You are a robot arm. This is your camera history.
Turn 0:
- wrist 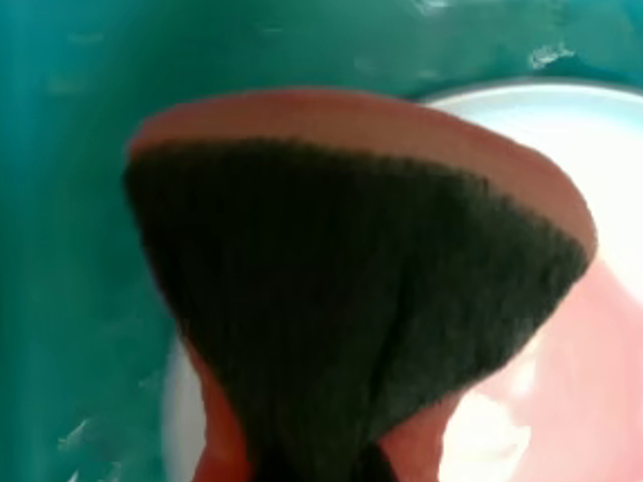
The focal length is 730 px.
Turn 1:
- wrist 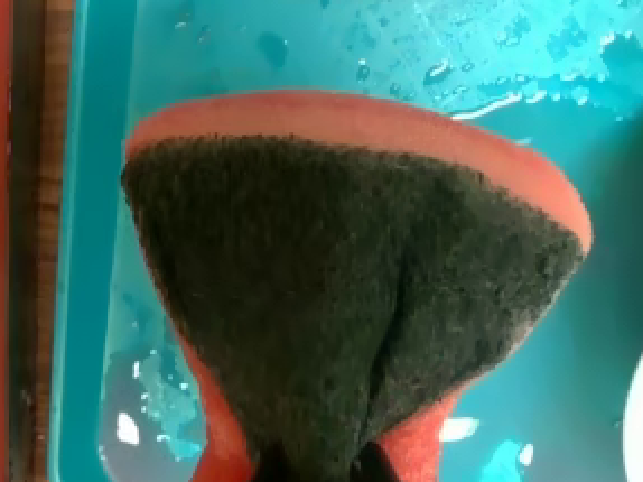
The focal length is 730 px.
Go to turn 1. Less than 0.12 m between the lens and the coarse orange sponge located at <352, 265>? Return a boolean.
True

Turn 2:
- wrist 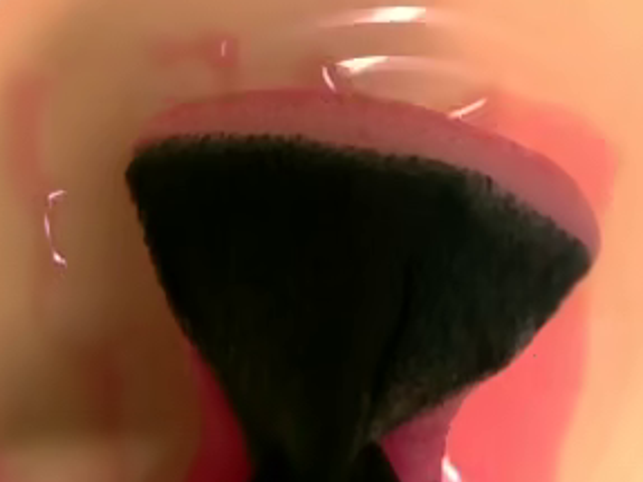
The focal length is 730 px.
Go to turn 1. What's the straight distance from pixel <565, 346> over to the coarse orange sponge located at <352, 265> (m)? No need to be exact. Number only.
0.19

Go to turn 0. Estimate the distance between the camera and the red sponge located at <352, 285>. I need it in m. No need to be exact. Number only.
0.10

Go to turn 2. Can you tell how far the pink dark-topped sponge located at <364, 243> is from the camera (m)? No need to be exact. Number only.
0.08

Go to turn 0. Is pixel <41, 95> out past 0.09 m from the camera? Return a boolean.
True

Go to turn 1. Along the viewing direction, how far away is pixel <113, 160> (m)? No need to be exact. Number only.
0.23

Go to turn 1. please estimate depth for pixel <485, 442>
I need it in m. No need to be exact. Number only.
0.27

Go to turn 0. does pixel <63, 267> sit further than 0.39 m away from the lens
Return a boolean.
False

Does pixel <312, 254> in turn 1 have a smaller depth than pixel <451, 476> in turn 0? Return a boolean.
True

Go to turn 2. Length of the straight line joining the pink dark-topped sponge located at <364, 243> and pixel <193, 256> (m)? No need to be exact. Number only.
0.02

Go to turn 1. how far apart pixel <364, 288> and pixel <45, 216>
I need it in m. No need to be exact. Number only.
0.18

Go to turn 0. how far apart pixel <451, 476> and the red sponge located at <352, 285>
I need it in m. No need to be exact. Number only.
0.14

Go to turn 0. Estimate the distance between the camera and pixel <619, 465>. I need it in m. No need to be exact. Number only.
0.23

